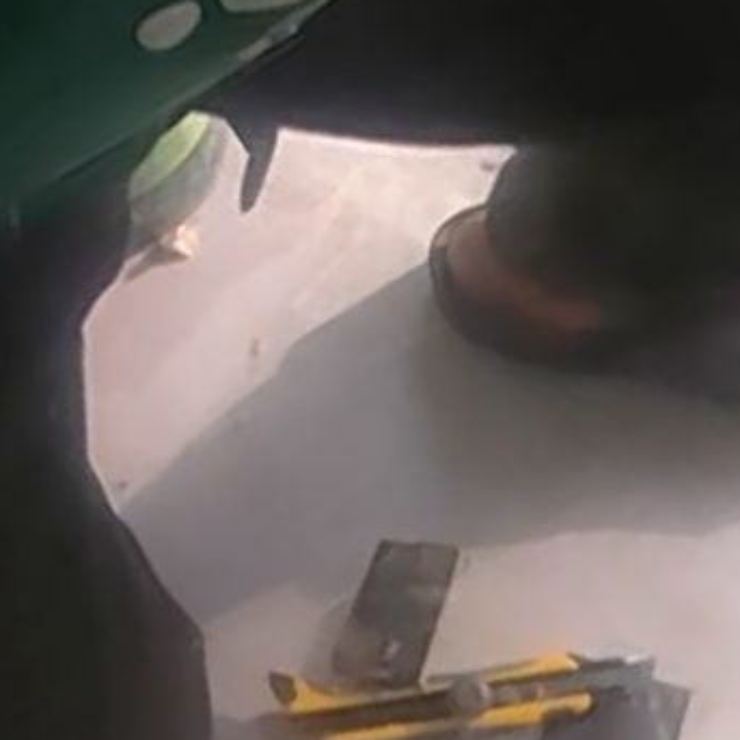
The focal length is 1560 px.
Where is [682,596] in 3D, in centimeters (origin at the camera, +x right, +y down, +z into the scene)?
(15.7, 11.4, 78.0)

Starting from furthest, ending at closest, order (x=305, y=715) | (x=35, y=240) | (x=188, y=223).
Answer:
(x=188, y=223), (x=305, y=715), (x=35, y=240)

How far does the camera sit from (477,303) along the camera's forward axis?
0.801 meters

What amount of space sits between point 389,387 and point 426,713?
18.3 cm

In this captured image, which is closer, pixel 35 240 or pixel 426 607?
pixel 35 240

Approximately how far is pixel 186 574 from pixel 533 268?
0.241 meters

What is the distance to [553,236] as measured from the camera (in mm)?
690

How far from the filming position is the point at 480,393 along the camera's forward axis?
2.728ft

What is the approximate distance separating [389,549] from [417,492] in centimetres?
3.4

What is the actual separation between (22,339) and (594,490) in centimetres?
32.4

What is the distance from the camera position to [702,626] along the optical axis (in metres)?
0.773

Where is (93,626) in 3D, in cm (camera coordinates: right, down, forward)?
(-11.5, 10.7, 64.3)

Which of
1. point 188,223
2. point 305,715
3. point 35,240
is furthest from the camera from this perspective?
point 188,223

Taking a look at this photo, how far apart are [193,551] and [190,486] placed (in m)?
0.037

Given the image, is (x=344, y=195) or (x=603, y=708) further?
(x=344, y=195)

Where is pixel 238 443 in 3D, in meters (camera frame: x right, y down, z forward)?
(-0.071, 0.040, 0.833)

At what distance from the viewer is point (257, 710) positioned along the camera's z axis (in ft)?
2.508

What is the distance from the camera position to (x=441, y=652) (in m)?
0.760

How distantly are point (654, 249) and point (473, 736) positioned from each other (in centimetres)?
27.4

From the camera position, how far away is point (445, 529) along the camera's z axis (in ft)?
2.608

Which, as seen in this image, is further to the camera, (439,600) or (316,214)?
(316,214)

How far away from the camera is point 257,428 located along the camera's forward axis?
0.838 meters

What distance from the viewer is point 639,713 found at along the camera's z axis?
0.755 meters
